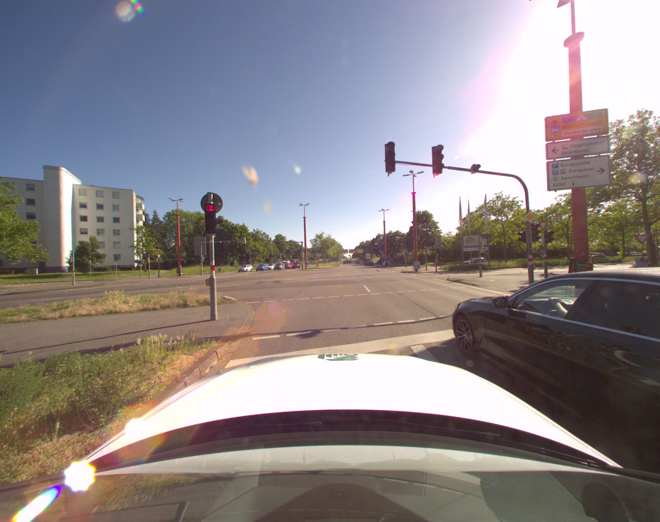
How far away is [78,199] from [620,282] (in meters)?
77.0

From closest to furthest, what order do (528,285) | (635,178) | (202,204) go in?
(528,285)
(202,204)
(635,178)

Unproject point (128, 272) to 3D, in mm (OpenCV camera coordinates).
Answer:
(-40031, 2569, 47966)

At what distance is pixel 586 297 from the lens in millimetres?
2151

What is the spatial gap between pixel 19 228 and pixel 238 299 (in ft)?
154

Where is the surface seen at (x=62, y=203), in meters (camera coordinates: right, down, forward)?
(-53.29, -10.92, 48.35)

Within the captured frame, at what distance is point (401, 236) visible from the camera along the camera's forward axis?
72090mm

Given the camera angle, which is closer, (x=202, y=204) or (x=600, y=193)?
(x=202, y=204)

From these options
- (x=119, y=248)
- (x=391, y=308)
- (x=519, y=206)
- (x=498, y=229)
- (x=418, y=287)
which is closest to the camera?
(x=391, y=308)

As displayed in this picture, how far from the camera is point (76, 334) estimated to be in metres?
5.80

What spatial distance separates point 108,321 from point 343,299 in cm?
743

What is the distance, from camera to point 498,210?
114 feet

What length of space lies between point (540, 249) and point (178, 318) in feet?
312

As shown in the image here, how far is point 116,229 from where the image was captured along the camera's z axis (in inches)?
2185

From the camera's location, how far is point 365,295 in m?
11.1

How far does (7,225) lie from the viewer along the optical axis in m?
33.1

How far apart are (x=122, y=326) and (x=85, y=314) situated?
10.8 feet

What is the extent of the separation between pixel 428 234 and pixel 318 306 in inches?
2325

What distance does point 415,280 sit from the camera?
60.4ft

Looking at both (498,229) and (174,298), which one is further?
(498,229)

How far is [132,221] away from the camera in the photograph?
187 feet

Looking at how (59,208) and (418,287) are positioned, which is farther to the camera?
(59,208)

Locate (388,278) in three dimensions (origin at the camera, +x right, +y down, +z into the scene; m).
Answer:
(4.42, 1.56, 20.38)
